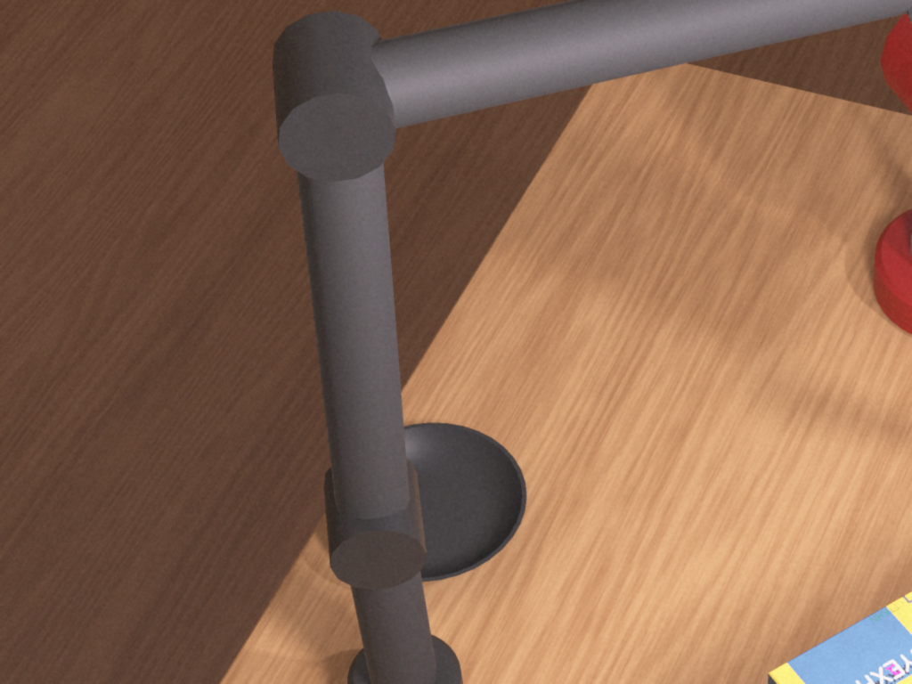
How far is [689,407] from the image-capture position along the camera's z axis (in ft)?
4.986

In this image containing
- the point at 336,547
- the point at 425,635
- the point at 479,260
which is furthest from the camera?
the point at 479,260

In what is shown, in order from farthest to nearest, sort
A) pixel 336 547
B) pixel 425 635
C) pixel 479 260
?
pixel 479 260 → pixel 425 635 → pixel 336 547

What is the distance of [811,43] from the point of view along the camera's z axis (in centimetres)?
301.7

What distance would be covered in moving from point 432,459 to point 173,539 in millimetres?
1103

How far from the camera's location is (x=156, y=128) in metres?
3.020

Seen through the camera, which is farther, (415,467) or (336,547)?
(415,467)

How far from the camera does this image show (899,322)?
154.2cm

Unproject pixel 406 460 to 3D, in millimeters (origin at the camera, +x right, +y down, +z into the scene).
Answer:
(-26, 63, 1209)

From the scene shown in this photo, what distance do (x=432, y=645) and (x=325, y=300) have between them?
315mm

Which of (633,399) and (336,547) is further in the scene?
(633,399)

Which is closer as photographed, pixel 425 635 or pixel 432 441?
pixel 425 635

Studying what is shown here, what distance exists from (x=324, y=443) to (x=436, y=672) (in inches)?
50.50

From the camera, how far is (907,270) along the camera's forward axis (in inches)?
60.55

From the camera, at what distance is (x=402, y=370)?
2.691 meters

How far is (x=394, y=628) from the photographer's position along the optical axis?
128.7 cm

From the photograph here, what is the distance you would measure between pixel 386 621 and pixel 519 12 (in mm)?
392

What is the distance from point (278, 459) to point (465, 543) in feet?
3.870

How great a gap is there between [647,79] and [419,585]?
0.596 meters

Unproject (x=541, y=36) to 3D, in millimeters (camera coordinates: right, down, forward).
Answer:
(39, -139, 1038)

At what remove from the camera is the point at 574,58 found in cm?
104.4

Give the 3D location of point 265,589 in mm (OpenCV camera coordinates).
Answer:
(-208, 270, 2492)

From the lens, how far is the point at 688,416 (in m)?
1.515
